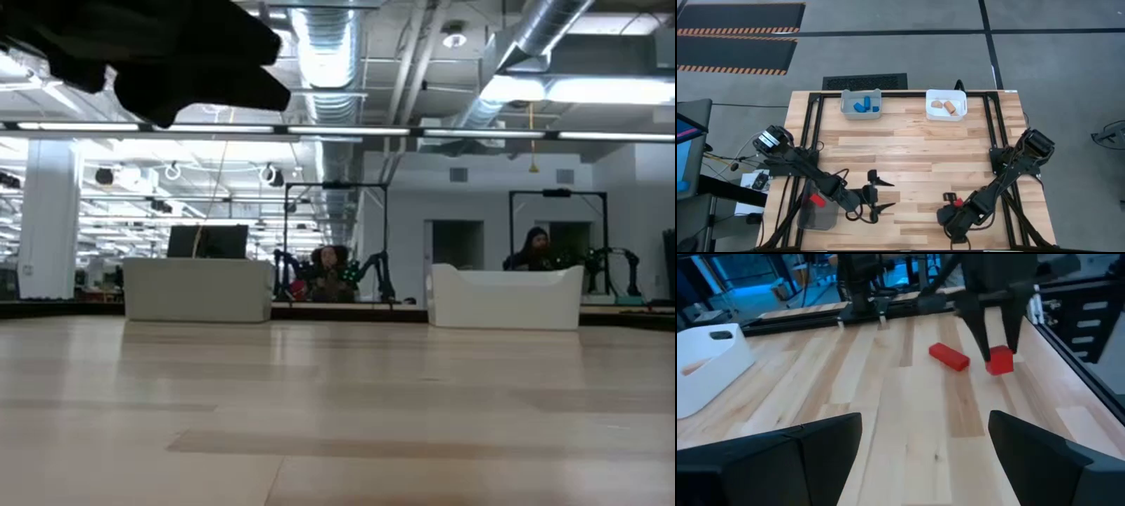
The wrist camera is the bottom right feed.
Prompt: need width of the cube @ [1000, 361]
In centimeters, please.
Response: 2.9cm

